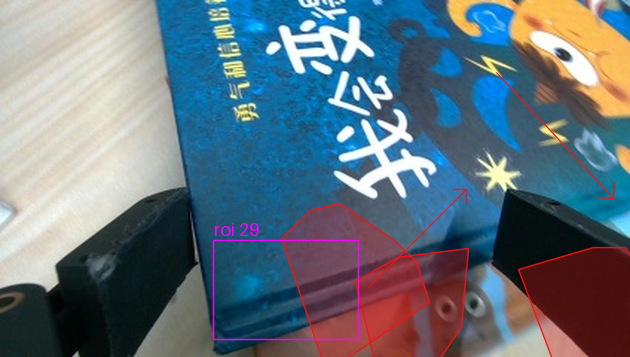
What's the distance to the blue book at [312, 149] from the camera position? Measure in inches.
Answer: 3.8
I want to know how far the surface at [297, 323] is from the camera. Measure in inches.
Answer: 3.2
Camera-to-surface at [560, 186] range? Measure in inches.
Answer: 4.1
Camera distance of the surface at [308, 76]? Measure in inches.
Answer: 4.5
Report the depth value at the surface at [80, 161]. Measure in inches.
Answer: 5.2
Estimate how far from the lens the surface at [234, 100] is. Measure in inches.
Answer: 4.1
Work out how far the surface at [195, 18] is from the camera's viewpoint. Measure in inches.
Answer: 4.9
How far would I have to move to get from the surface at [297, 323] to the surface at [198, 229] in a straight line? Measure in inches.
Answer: 1.4
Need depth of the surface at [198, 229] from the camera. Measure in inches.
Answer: 3.3
